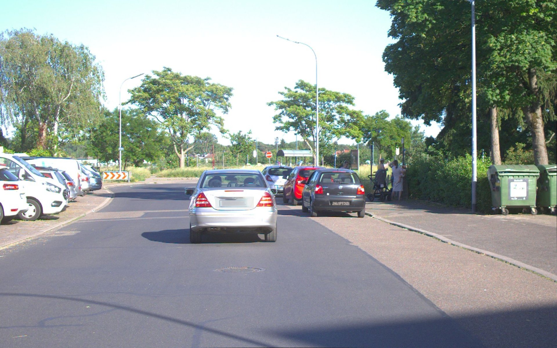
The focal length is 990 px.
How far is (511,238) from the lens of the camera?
2094cm

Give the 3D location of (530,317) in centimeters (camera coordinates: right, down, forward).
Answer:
(255, 146, 1000)

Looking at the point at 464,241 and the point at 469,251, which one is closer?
the point at 469,251

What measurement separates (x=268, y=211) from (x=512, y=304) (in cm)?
761

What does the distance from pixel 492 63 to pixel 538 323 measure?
24.5 meters

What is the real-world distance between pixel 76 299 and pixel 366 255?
673 cm

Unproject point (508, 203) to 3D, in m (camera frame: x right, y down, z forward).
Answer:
(6.57, 0.92, 28.21)

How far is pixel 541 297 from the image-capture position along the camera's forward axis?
11.5 m

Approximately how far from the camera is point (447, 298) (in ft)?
37.6

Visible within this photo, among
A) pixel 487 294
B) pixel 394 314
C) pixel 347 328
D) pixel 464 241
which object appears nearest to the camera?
pixel 347 328

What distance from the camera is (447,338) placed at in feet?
28.8

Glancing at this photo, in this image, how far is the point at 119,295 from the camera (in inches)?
461

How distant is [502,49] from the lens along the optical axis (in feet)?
99.5

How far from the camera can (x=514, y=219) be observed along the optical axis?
2646 centimetres

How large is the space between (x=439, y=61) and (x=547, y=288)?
23186 mm

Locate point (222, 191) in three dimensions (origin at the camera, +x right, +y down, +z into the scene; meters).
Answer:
(-0.98, 0.38, 18.08)

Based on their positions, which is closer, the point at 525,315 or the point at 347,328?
the point at 347,328

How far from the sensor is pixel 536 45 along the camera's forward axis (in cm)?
2972

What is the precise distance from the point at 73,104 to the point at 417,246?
63515 mm

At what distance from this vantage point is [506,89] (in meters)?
32.6

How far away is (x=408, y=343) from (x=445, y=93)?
2859 centimetres

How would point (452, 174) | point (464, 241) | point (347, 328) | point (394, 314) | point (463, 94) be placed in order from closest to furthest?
point (347, 328) < point (394, 314) < point (464, 241) < point (452, 174) < point (463, 94)

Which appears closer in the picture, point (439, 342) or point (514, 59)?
point (439, 342)
